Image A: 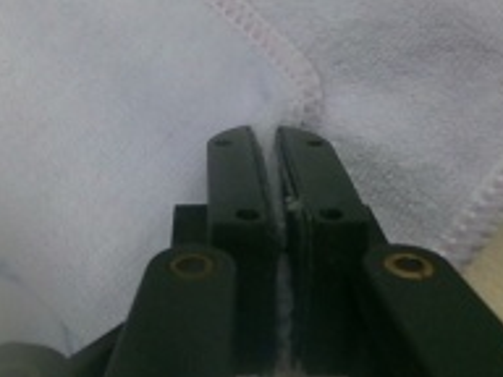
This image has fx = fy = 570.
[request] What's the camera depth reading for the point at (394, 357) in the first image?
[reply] ~64 millimeters.
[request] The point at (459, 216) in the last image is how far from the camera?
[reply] ~95 millimeters.
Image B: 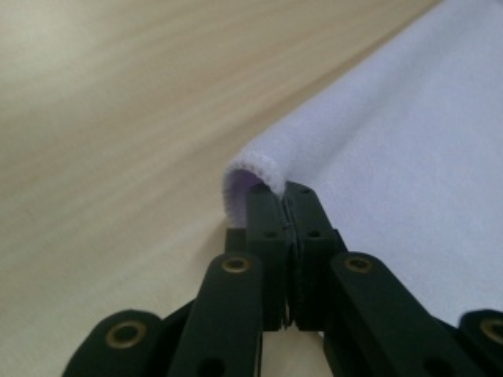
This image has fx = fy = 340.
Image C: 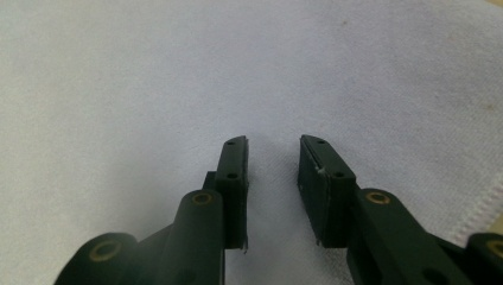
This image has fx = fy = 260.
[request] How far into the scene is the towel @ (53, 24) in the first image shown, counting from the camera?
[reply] ~138 millimeters.
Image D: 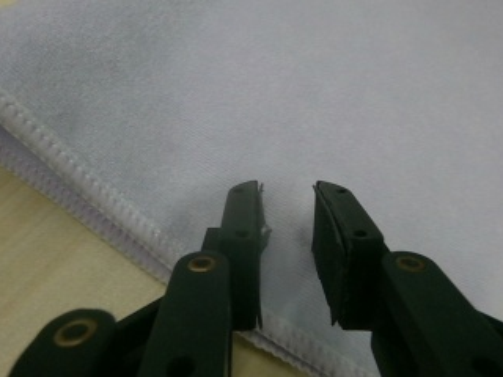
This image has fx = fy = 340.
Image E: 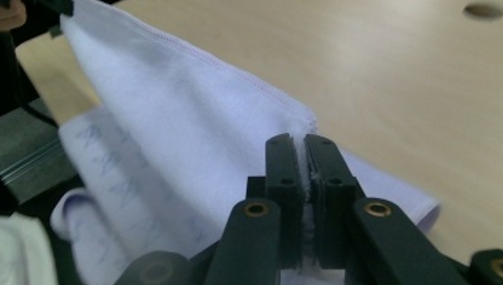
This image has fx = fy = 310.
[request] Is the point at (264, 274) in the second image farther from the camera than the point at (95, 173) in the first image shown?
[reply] No.
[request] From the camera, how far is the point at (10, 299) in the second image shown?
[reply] ~108 millimeters.
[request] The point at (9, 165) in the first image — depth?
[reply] ~121 millimeters.
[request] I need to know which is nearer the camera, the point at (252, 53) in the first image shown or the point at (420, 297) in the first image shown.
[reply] The point at (420, 297) in the first image shown.
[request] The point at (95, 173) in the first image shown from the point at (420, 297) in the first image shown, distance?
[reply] ~74 millimeters.
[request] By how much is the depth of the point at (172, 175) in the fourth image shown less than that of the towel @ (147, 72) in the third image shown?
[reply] 46 millimeters.
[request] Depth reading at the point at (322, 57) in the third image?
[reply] ~147 millimeters.
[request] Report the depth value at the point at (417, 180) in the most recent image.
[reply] ~258 millimeters.
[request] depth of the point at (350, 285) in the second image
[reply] ~65 millimeters.
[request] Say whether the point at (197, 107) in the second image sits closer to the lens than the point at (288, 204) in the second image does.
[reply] No.
